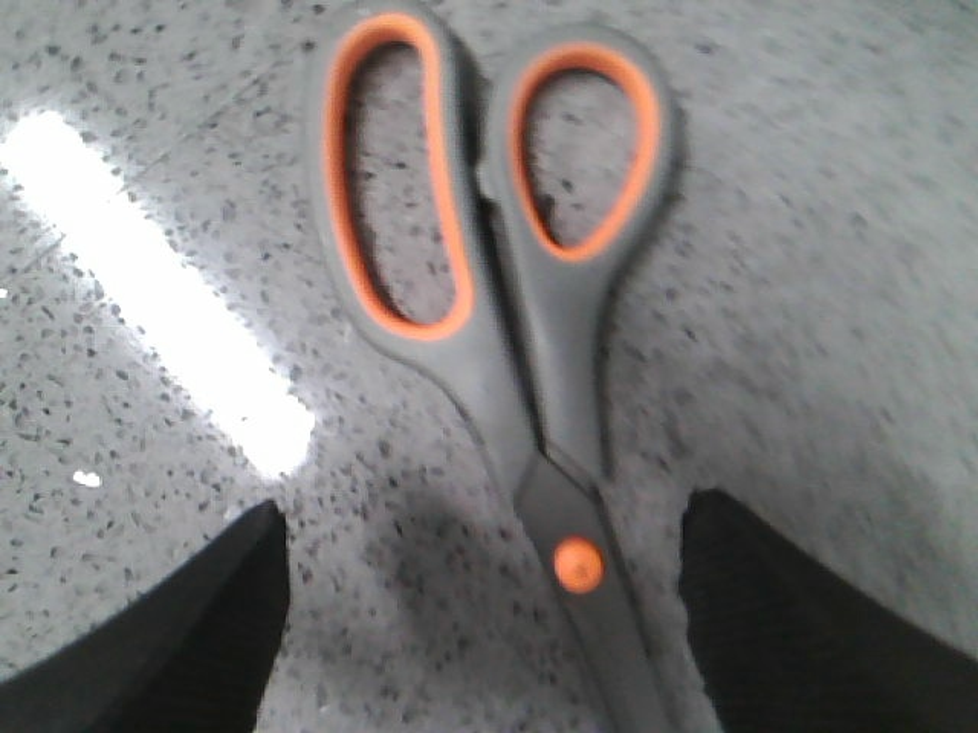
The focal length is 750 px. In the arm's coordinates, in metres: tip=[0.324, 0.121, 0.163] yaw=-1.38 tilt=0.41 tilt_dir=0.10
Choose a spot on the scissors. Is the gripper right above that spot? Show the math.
Scissors: at (511, 351)
Where the gripper would land: (488, 507)
Gap right in the image ≈ 0.005 m
Gap up in the image ≈ 0.034 m
Image right, in the arm's axes = (cos(yaw), sin(yaw)) = (cos(-1.38), sin(-1.38)) = (0.190, -0.982)
Image up, in the arm's axes = (-sin(yaw), cos(yaw)) = (0.982, 0.190)
Move = gap right · image right + gap up · image up = 0.005 · (0.190, -0.982) + 0.034 · (0.982, 0.190) = (0.034, 0.002) m
Target = tip + move = (0.324, 0.121) + (0.034, 0.002) = (0.358, 0.123) m
Length of the move = √(0.034² + 0.002²) = 0.034 m
Lined up (within 0.02 m)? 0.034 ≥ 0.02, so no
